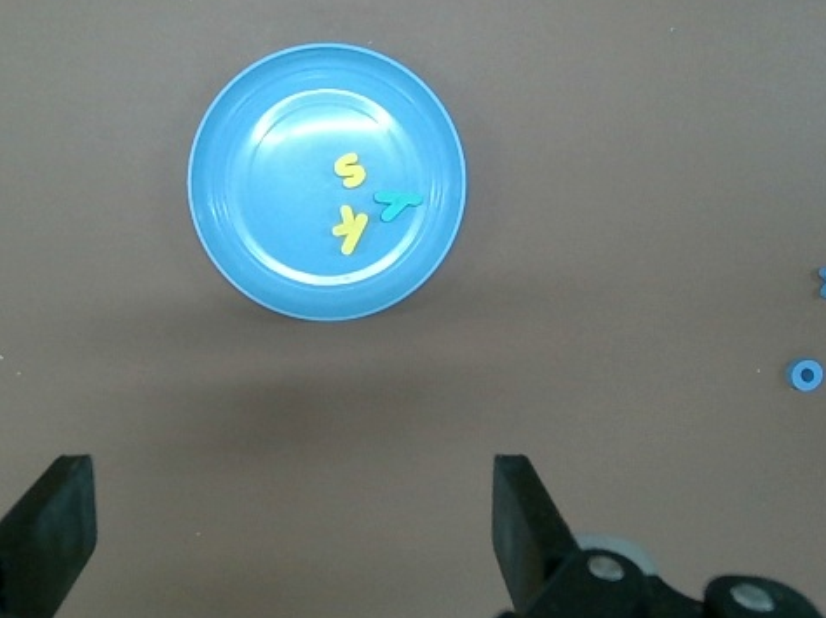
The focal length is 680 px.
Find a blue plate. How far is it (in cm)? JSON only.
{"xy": [326, 159], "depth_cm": 49.6}
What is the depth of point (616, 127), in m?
0.510
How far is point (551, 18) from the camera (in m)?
0.503
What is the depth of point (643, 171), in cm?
51.3
